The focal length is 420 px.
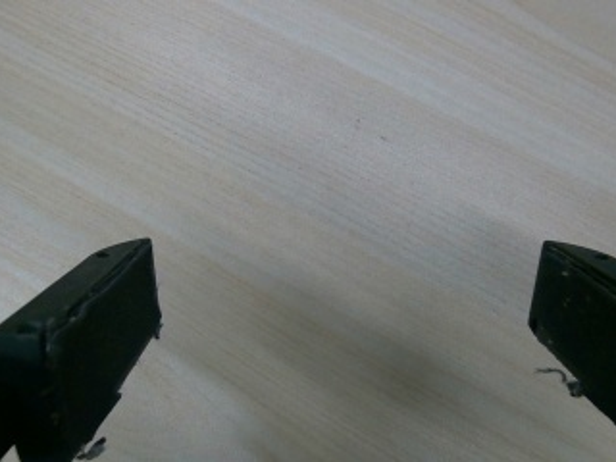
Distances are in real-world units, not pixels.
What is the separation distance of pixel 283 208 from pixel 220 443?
0.244 feet

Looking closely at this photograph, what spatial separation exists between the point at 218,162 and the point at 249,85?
0.098ft

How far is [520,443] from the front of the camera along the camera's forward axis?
0.12 m

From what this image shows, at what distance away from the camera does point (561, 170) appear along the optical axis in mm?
139

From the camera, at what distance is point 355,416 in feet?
0.41

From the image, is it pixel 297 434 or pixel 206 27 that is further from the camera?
pixel 206 27

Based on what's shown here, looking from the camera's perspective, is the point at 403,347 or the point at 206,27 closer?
the point at 403,347

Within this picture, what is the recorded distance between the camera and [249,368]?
12.8 cm

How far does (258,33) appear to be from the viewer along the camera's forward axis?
15.0 centimetres

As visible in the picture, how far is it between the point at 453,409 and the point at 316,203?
0.08 metres

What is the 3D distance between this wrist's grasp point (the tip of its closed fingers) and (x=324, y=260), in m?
0.02

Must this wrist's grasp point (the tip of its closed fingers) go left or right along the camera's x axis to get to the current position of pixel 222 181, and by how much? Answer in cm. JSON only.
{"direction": "left", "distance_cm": 3.7}

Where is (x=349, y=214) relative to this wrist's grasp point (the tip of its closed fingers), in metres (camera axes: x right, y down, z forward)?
(0.005, -0.012, 0.025)

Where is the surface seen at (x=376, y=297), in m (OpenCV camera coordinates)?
(0.021, 0.021, 0.132)

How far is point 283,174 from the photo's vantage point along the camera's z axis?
5.51 inches

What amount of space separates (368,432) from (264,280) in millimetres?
55

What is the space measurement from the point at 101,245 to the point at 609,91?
180mm

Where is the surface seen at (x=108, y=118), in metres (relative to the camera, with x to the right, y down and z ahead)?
(-0.069, -0.039, 0.145)

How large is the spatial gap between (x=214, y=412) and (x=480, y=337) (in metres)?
0.08

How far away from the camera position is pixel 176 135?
5.63 inches

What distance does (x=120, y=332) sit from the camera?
7.6cm

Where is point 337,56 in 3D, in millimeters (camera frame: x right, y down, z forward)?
(11, -62, 148)

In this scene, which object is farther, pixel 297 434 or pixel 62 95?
pixel 62 95

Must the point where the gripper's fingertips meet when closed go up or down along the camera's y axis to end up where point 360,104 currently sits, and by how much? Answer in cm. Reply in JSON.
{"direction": "up", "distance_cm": 5.0}

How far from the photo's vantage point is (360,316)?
0.429ft
